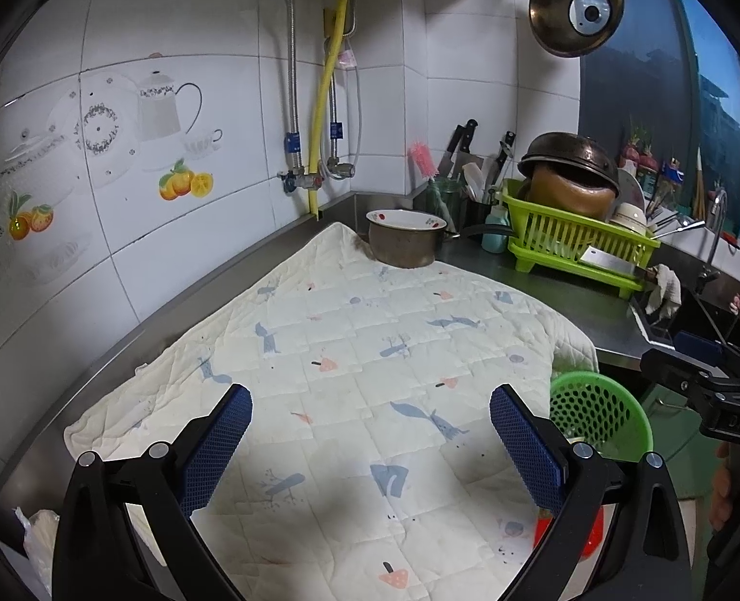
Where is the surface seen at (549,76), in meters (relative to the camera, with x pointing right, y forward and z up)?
(0.524, 0.561, 0.658)

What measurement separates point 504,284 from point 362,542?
0.563m

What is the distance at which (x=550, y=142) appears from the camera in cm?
50.0

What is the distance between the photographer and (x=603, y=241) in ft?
1.663

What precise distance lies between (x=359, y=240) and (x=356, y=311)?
29.0 centimetres

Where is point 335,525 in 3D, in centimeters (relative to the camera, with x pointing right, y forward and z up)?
(-3.4, 23.1, -22.3)

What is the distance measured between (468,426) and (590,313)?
415mm

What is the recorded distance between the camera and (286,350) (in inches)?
17.48

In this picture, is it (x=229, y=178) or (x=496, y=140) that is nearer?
(x=229, y=178)

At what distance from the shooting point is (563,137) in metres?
0.476

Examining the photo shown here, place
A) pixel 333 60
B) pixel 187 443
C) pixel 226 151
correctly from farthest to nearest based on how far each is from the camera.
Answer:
1. pixel 333 60
2. pixel 226 151
3. pixel 187 443

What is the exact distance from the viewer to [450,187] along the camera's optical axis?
0.736m

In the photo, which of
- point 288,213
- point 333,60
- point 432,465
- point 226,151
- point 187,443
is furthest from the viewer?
point 288,213

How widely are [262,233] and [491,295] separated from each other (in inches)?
17.99

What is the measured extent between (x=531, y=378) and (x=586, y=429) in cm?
30.7

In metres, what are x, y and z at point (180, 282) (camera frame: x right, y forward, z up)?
(-0.284, 0.381, 0.027)

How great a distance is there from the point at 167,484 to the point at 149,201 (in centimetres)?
38.9

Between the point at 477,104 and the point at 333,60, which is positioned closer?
the point at 333,60

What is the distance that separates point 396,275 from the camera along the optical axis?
62.3 cm

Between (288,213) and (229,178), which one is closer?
(229,178)

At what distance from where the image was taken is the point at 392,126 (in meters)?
0.656

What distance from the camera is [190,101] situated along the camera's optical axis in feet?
0.977

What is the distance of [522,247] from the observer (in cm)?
61.7
